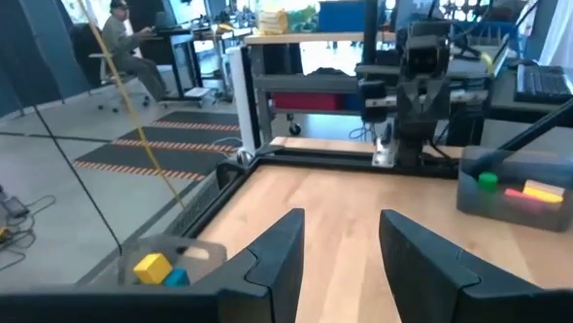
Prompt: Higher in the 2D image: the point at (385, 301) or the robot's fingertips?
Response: In the 2D image, the robot's fingertips appear higher than the point at (385, 301).

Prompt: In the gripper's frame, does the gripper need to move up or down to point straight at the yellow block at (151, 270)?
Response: Shift down.

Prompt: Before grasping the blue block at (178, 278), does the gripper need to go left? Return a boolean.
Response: True

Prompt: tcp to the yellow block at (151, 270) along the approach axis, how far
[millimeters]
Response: The yellow block at (151, 270) is 258 mm ahead.

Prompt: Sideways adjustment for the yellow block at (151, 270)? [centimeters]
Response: 23.1 cm to the left.

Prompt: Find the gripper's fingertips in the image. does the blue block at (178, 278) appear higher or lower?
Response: In the image, the blue block at (178, 278) appears lower than the gripper's fingertips.

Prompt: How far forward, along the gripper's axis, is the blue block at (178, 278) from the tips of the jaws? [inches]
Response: 10.6 in forward.

